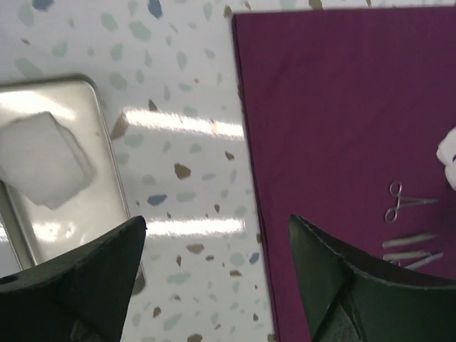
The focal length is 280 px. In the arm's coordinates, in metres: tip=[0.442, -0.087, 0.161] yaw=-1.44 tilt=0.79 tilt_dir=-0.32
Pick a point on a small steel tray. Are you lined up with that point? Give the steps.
Small steel tray: pixel (41, 233)
Spot straight below the gripper: (163, 177)
Error right in the picture ≈ -0.109 m
Error up in the picture ≈ -0.043 m
Picture right, in the arm's axes = (cos(yaw), sin(yaw)) = (cos(-1.44), sin(-1.44)) = (0.130, -0.991)
Picture up, in the arm's axes = (-sin(yaw), cos(yaw)) = (0.991, 0.130)
Move = error right × picture right + error up × picture up = -0.109 × (0.130, -0.991) + (-0.043) × (0.991, 0.130) = (-0.057, 0.102) m
Target = tip + move = (0.442, -0.087) + (-0.057, 0.102) = (0.385, 0.015) m
Length of the move = √((-0.057)² + 0.102²) = 0.117 m
Lined up (within 0.02 m)? 0.117 ≥ 0.02, so no
